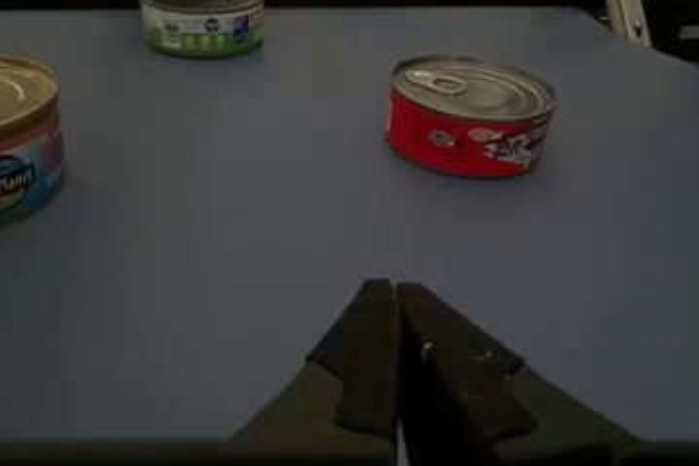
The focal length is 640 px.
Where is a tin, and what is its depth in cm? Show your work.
Position in the image: (470, 104)
Edge pixels: (391, 99), (545, 135)
Size in the image = sqrt((545 - 391)^2 + (135 - 99)^2) = 158 px
Actual size: about 7.6 cm
Distance from the camera = focal length * actual size / size in the image = 640 * 7.6 / 158 = 30.8 cm
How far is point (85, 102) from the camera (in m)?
0.346
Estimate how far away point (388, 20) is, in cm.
51.2
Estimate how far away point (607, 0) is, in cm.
53.4
